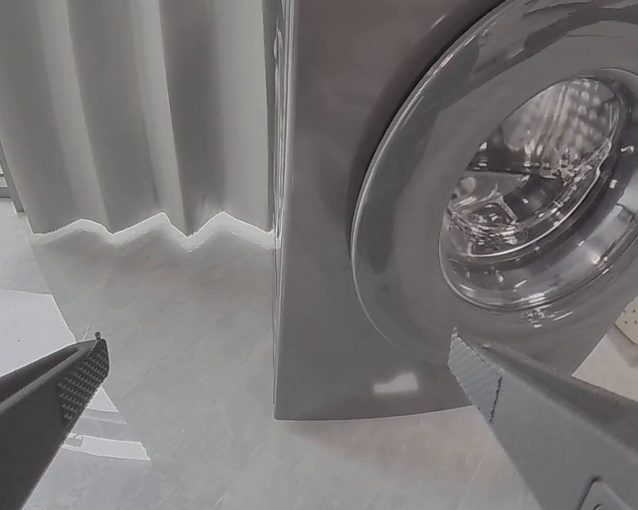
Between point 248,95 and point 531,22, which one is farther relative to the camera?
point 248,95

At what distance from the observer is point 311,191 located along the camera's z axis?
323 mm

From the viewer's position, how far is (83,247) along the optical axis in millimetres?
903

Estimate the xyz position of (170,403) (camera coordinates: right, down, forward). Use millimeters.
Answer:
(-260, 283, 641)

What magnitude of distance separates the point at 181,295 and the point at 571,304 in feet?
2.477

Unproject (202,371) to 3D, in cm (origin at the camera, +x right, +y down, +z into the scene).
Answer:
(-21.9, 23.3, 70.3)

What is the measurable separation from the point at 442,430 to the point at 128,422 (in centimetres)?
55.1

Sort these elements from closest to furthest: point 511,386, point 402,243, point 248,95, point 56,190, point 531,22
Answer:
1. point 511,386
2. point 531,22
3. point 402,243
4. point 248,95
5. point 56,190

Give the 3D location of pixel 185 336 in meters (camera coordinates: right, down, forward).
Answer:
(-0.273, 0.179, 0.758)

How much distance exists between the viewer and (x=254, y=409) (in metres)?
0.661

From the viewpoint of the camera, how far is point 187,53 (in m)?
0.658

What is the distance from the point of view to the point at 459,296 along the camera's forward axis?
43.3 centimetres

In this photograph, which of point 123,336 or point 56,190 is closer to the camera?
point 123,336

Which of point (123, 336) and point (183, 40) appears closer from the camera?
point (183, 40)

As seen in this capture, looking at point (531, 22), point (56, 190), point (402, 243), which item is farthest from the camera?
point (56, 190)

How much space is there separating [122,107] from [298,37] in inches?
26.88

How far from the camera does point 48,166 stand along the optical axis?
30.91 inches

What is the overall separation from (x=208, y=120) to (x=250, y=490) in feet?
2.436

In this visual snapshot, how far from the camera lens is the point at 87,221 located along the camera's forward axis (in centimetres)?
98.0

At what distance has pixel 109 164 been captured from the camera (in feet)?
2.594

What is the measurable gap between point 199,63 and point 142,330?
0.596 m

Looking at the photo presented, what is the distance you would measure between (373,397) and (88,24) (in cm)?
89.1

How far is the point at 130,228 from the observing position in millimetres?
986
